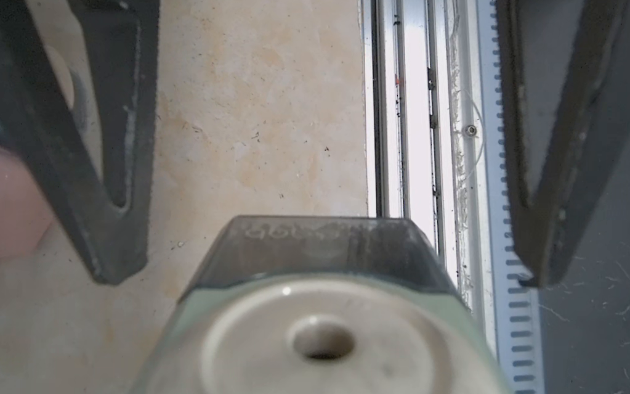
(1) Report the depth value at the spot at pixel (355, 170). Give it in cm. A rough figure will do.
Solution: 36 centimetres
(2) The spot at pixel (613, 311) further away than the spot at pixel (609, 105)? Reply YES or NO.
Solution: YES
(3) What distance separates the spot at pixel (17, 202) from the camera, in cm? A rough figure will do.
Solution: 27 centimetres
